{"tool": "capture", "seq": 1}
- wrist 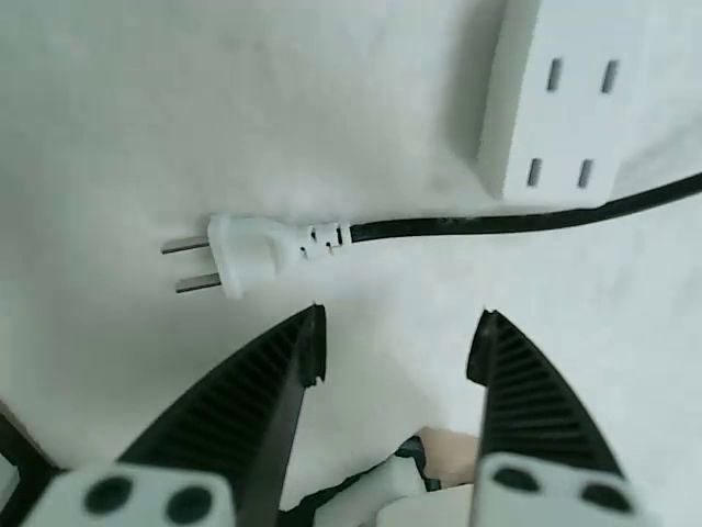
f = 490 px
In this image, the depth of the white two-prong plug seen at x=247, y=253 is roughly 15 cm.
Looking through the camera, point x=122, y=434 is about 19 cm away.
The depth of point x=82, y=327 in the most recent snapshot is 16 cm.
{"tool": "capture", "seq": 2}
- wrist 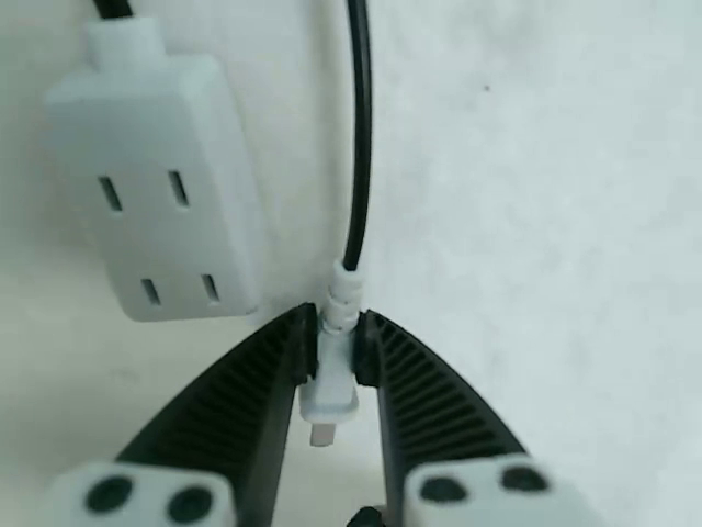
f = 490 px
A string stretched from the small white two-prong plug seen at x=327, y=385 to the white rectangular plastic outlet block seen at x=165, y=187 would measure 7 cm.
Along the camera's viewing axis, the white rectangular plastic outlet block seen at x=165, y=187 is 9 cm out.
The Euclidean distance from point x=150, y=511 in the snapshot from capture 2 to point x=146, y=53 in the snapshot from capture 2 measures 7 cm.
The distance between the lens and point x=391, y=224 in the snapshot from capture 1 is 14 cm.
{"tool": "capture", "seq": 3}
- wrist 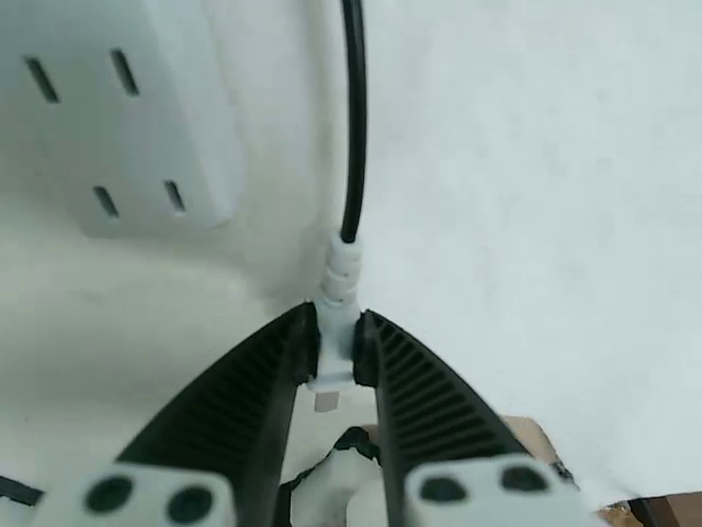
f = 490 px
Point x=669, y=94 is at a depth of 10 cm.
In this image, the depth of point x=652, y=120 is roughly 11 cm.
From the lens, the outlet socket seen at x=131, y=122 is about 9 cm away.
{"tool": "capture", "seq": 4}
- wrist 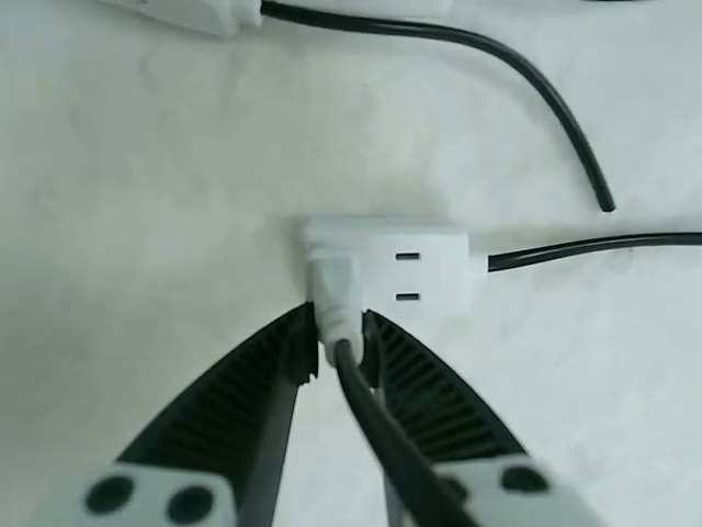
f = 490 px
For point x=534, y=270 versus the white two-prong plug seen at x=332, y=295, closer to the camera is the white two-prong plug seen at x=332, y=295.
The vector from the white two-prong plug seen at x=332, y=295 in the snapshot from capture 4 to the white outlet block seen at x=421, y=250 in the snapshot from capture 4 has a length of 3 cm.
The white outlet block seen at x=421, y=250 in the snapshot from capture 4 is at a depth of 15 cm.
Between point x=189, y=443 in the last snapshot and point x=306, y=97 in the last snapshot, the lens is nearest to point x=189, y=443 in the last snapshot.
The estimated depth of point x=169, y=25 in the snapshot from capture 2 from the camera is 9 cm.
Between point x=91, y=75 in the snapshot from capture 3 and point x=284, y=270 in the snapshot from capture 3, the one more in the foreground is point x=91, y=75 in the snapshot from capture 3.
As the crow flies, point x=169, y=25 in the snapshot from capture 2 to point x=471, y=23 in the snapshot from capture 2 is 6 cm.
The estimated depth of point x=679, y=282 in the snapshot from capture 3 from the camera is 14 cm.
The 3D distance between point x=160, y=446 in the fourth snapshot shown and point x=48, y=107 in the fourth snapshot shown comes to 12 cm.
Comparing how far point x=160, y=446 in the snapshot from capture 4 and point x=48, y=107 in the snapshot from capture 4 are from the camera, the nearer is point x=160, y=446 in the snapshot from capture 4.
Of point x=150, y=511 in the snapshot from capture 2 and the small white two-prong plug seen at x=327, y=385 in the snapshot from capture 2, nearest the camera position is point x=150, y=511 in the snapshot from capture 2.
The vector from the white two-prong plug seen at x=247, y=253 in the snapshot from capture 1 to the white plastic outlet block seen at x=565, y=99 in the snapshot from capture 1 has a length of 10 cm.
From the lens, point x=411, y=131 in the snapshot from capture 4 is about 16 cm away.
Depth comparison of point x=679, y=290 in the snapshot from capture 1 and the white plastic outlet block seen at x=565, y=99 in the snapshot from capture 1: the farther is point x=679, y=290 in the snapshot from capture 1.
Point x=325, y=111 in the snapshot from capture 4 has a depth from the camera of 15 cm.
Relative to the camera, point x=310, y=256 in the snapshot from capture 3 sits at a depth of 13 cm.
